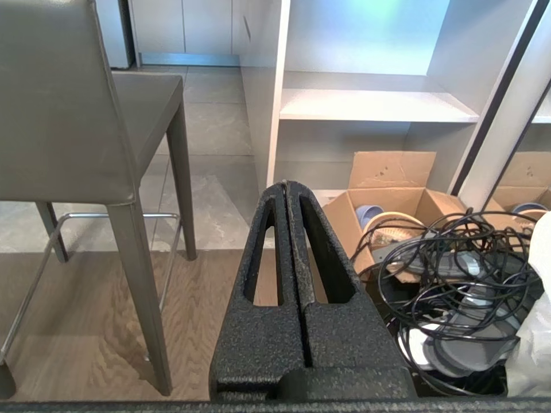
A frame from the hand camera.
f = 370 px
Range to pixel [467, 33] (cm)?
106.7 centimetres
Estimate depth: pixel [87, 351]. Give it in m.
0.877 metres
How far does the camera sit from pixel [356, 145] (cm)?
142.0 centimetres
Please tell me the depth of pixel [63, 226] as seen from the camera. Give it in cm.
120.7 centimetres
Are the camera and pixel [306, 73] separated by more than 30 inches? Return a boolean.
true
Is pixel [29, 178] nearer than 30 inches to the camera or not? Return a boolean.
true
